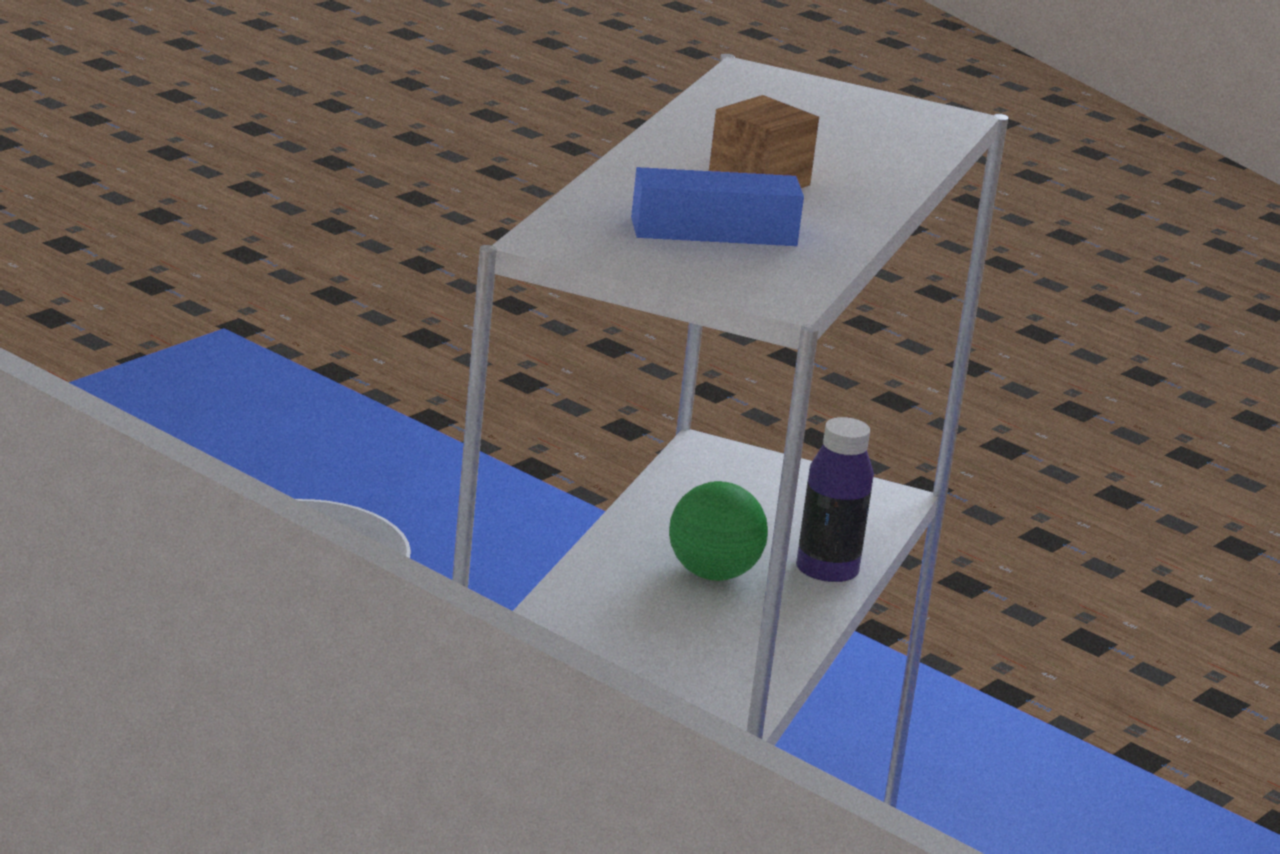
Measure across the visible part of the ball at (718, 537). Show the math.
True size ≈ 6.6 cm
Opposite edges: (718, 481), (718, 580)
Size in the image = 580 − 481 = 99 px
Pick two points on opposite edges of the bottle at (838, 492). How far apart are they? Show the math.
True size ≈ 11.3 cm
Opposite edges: (826, 580), (849, 418)
Size in the image = √((849 − 826)² + (580 − 418)²) = 164 px
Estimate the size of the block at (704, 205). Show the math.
True size ≈ 10.2 cm
Opposite edges: (633, 202), (801, 211)
Size in the image = √((801 − 633)² + (211 − 202)²) = 168 px
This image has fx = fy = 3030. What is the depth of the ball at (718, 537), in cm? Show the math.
Depth = focal length × true size ÷ size in the image = 3030 × 6.6 ÷ 99 = 202.0 cm
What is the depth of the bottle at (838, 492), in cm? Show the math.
Depth = focal length × true size ÷ size in the image = 3030 × 11.3 ÷ 164 = 208.8 cm
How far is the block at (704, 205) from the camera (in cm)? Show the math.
Depth = focal length × true size ÷ size in the image = 3030 × 10.2 ÷ 168 = 184.0 cm
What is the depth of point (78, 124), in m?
5.896
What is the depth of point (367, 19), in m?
6.630
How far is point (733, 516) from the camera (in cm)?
200.8
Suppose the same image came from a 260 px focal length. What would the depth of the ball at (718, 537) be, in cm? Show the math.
Depth = focal length × true size ÷ size in the image = 260 × 6.6 ÷ 99 = 17.3 cm
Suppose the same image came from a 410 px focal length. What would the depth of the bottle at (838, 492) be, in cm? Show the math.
Depth = focal length × true size ÷ size in the image = 410 × 11.3 ÷ 164 = 28.2 cm
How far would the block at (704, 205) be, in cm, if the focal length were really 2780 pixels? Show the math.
Depth = focal length × true size ÷ size in the image = 2780 × 10.2 ÷ 168 = 168.8 cm
